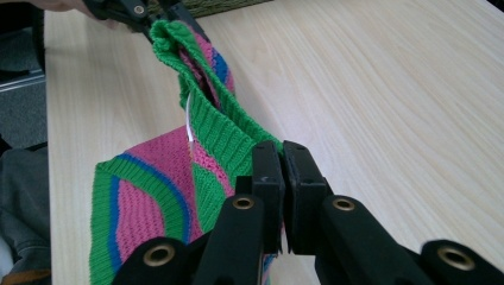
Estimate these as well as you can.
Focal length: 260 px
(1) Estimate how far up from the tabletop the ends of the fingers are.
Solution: 12.8 cm
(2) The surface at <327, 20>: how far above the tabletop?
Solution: 0.0 cm
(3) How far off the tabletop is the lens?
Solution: 22.9 cm
